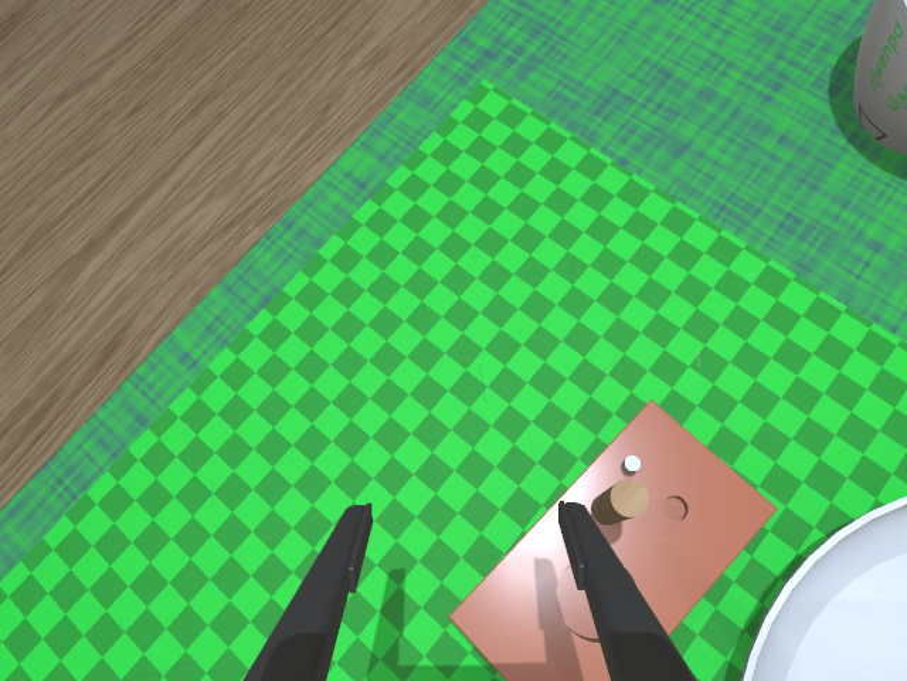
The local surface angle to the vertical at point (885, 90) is 14°.
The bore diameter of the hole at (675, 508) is 0.8 centimeters.
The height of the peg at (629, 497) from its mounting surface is 4.5 centimeters.
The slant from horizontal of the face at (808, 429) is 0°.
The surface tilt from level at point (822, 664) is 0°.
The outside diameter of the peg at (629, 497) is 1.0 centimeters.
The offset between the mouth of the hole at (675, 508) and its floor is 0.4 centimeters.
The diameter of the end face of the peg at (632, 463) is 0.5 centimeters.
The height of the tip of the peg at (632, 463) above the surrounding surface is 0.8 centimeters.
